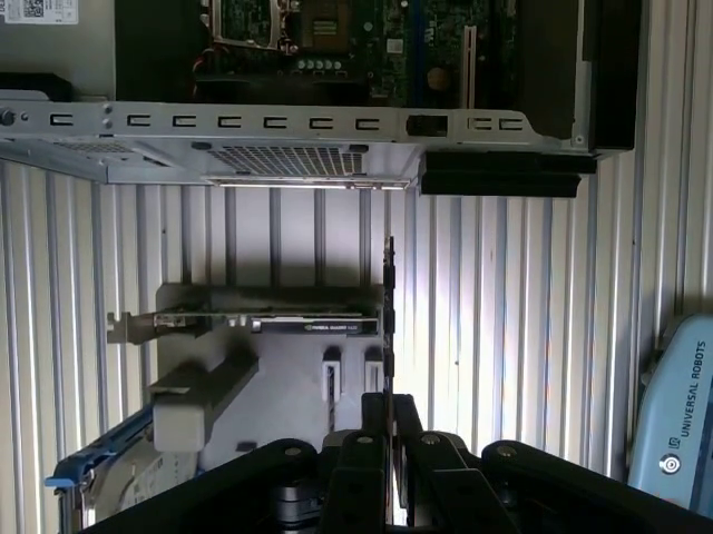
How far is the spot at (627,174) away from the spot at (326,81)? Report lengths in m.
0.293 metres
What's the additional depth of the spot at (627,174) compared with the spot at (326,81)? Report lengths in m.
0.153 metres
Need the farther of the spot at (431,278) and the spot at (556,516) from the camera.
the spot at (431,278)
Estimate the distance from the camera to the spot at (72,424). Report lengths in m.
0.396 metres
